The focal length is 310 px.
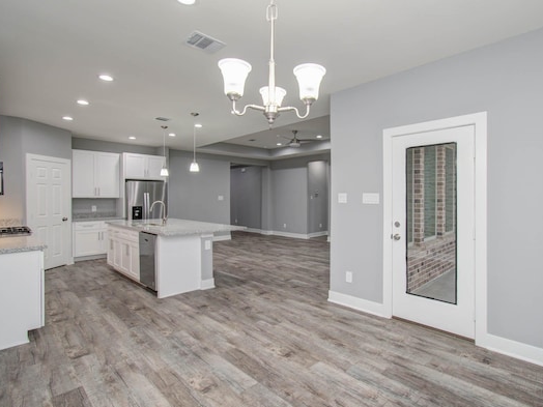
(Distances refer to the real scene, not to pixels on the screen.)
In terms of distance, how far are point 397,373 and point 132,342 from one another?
2358 mm

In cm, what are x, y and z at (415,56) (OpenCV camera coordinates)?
(137, -140, 280)

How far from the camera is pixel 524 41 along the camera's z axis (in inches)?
93.1

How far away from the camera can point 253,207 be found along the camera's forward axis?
1136cm

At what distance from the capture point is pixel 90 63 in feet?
10.4

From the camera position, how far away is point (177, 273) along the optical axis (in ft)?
14.4

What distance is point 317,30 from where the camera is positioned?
241cm

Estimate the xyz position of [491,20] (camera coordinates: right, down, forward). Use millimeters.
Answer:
(1673, -1393, 2182)

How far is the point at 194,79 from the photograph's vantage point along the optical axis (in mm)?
3520

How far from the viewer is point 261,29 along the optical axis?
2424mm

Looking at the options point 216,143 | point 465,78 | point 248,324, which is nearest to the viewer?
point 465,78

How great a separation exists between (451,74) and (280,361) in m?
3.05

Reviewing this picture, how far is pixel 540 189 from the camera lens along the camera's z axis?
7.61ft

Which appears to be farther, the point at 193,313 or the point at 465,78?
the point at 193,313

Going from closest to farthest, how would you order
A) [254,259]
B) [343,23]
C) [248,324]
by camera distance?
[343,23] < [248,324] < [254,259]

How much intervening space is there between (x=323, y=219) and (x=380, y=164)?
23.0 ft

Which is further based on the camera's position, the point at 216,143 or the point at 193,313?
the point at 216,143

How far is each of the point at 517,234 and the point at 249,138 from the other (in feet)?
21.1

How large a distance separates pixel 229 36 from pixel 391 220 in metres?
2.40

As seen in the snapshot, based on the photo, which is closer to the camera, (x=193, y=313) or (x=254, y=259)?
(x=193, y=313)

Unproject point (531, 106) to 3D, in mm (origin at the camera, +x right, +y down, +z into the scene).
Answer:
(2133, -800, 2347)

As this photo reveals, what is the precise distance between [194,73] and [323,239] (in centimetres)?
701

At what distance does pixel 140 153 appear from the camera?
26.2 ft
